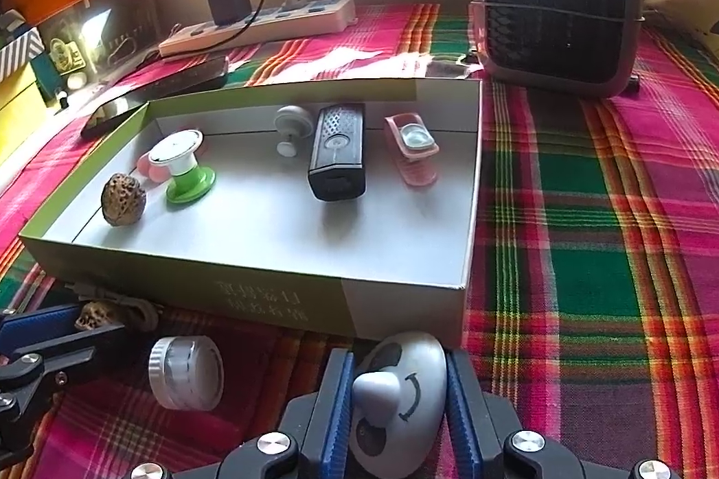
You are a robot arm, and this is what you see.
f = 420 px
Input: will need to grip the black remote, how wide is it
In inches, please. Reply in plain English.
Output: The black remote is approximately 1.0 inches in width.
